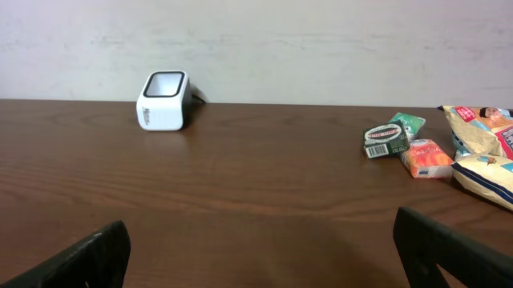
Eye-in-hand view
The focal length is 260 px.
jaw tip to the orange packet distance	36.8 cm
